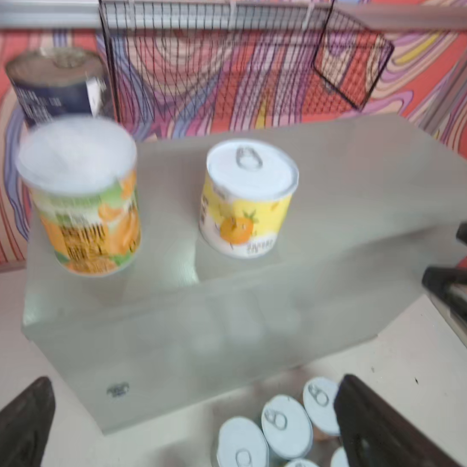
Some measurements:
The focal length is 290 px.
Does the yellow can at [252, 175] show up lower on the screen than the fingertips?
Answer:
No
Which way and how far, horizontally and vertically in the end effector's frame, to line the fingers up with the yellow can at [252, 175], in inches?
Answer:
Right 1.9 inches, up 0.9 inches
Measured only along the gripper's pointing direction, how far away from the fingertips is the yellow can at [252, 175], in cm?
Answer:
15.9 centimeters
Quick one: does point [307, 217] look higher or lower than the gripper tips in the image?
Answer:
Higher
